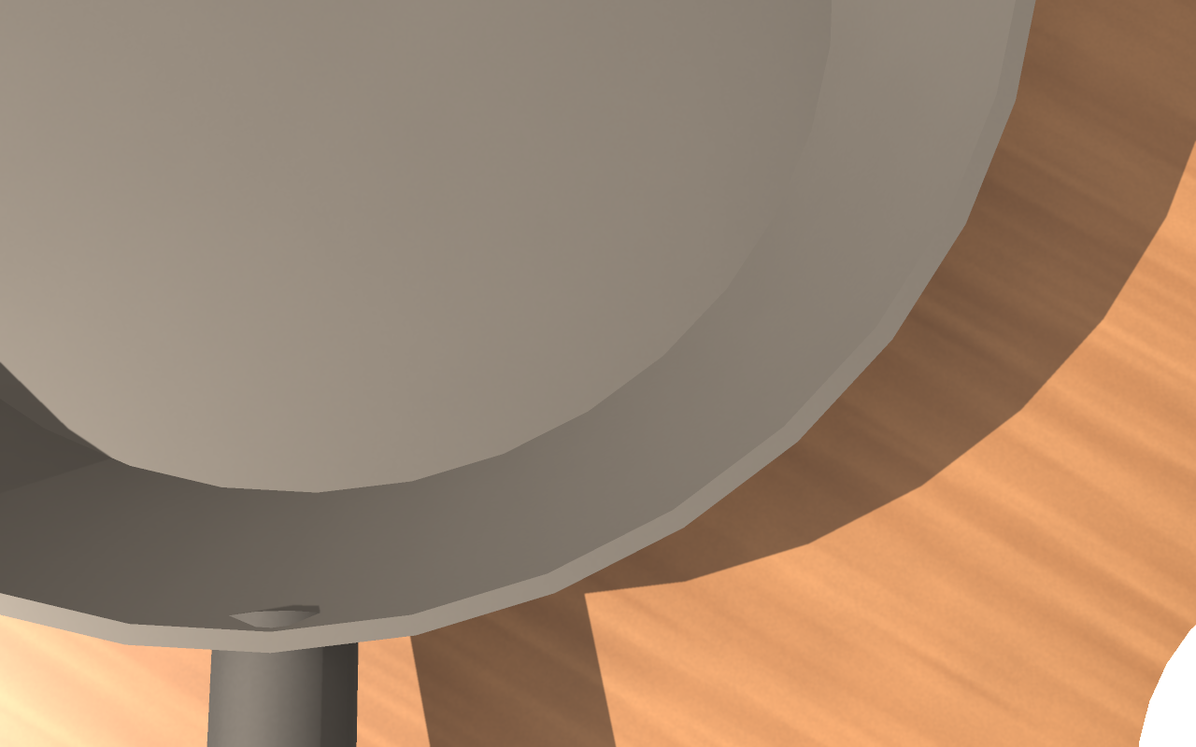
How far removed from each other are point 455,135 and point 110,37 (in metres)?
0.06

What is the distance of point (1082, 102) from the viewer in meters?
0.30

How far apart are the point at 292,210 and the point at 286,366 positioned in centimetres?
2.8

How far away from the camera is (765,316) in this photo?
27.6cm

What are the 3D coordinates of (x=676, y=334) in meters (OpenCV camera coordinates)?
(0.014, -0.007, 0.291)

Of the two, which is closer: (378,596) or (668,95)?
(378,596)

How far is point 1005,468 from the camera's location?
291 millimetres

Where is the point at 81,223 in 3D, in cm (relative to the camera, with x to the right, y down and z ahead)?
(-9.0, -2.6, 29.5)

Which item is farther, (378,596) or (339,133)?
(339,133)

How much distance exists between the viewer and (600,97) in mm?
298

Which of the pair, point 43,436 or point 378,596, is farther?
point 43,436

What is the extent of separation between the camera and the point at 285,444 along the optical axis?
0.945ft

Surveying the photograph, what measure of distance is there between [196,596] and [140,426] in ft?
0.16

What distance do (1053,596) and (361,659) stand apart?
0.388 feet

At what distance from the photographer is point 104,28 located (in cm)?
30.0

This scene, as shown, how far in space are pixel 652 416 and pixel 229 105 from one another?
0.10 meters

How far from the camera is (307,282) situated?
29.3 cm

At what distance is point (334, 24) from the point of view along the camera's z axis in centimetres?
30.1

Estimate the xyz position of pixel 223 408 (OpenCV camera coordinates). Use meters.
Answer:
(-0.064, 0.006, 0.289)

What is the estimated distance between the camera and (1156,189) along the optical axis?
0.30 metres

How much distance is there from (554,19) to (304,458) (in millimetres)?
90
